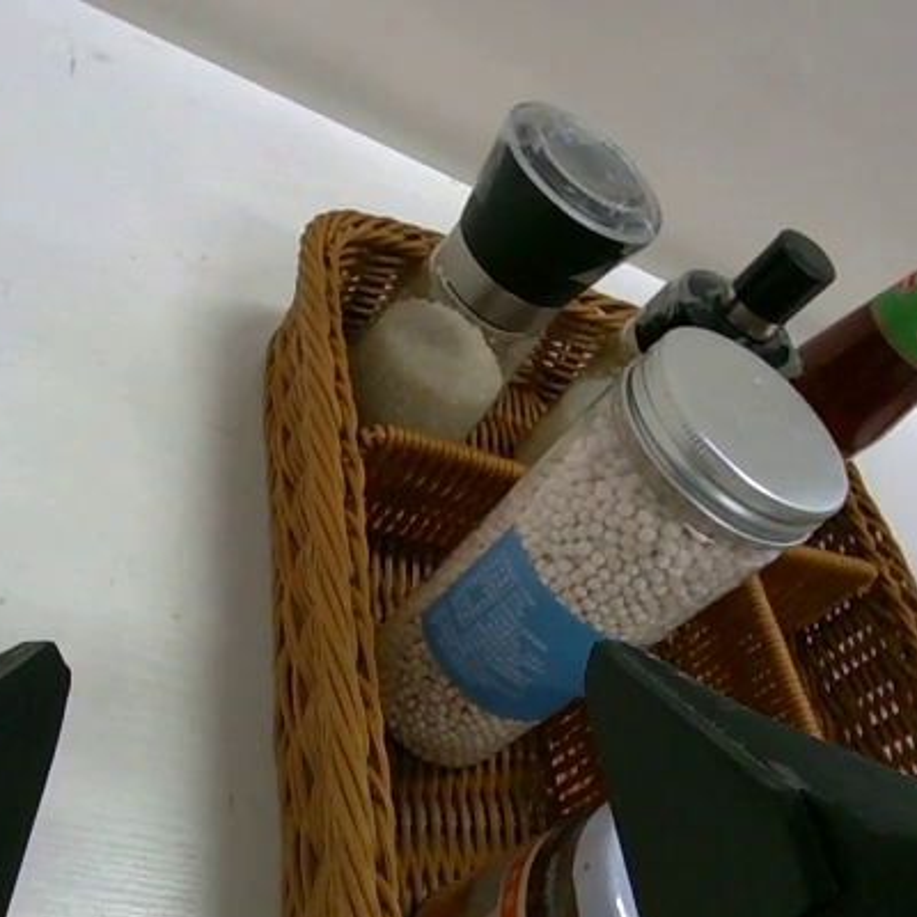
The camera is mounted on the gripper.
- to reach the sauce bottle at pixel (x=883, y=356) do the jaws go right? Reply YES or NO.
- YES
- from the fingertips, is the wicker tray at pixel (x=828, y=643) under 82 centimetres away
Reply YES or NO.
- YES
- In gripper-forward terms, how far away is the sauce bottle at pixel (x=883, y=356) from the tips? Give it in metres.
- 0.201 metres
